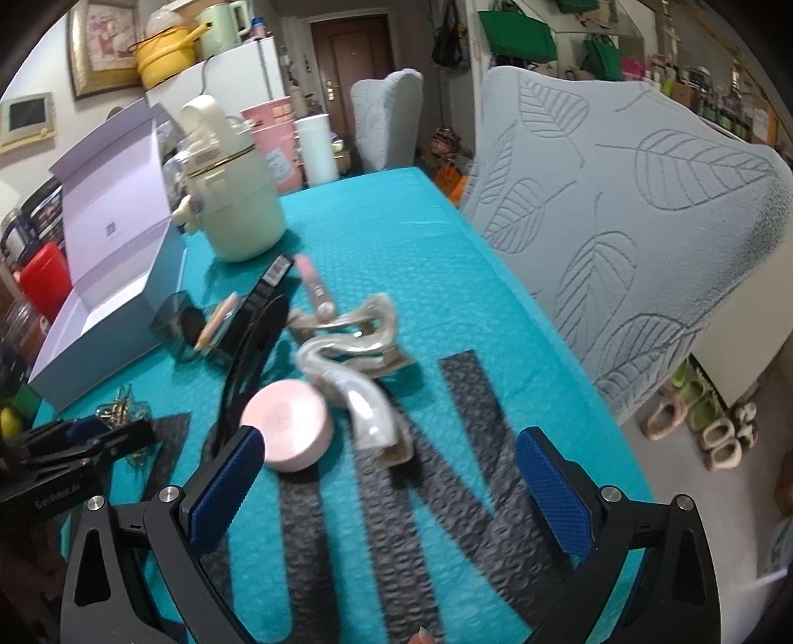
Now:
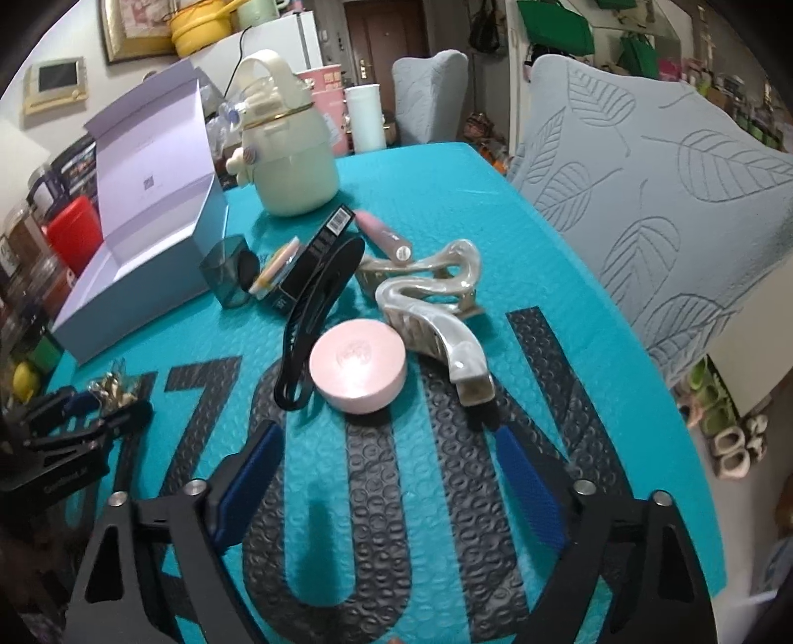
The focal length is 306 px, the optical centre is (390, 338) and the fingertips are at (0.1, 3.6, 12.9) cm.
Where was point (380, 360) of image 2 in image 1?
[301, 423]
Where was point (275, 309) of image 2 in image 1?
[218, 366]
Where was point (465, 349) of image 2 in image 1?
[371, 417]
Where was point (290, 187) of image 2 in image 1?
[236, 234]
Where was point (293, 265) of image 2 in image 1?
[230, 323]
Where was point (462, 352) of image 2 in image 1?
[368, 420]
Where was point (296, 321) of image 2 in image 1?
[232, 382]
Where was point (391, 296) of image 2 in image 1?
[309, 359]
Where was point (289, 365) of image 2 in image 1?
[224, 428]
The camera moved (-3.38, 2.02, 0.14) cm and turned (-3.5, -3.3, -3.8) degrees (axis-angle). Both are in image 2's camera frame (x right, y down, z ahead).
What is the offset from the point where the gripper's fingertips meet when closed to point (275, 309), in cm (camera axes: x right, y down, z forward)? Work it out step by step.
Same point in image 1: (218, 366)
Lens distortion: too large to triangulate
Depth by eye ≈ 20.3 cm
Right of the camera ≈ -8.0 cm
Down from the camera ≈ -2.0 cm
From the fingertips = (right, down, depth) − fingertips = (-8.0, -2.0, 20.3) − (0.1, 3.6, 12.9) = (-8.1, -5.6, 7.4) cm
Is that point where the fingertips would close? no
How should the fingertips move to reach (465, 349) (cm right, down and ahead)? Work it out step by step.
Same point in image 1: (371, 417)
Lens distortion: small
Corrected for the turn = (371, 417) rotated by (3.5, 3.3, 3.8) degrees = (384, 396)
Parallax in x = 384 − 465 = -81 px
Pixels from centre = 384 − 390 = -6 px
Depth = (focal length × move right − pixels from centre × move ahead) ÷ parallax = (306 × (-3.38) − (-6) × 0.14) ÷ (-81) = (-1034.28 − (-0.84)) ÷ (-81) = -1033.44 ÷ (-81) = 12.8 cm
Right of the camera = (x − centre x) × depth ÷ focal length = (465 − 390) × 12.8 ÷ 306 = 3.1 cm
Down from the camera = (y − centre y) × depth ÷ focal length = (349 − 338) × 12.8 ÷ 306 = 0.5 cm
From the fingertips = (right, down, depth) − fingertips = (3.1, 0.5, 12.8) − (0.1, 3.6, 12.9) = (3.0, -3.1, -0.1) cm
Is that point where the fingertips would close? no
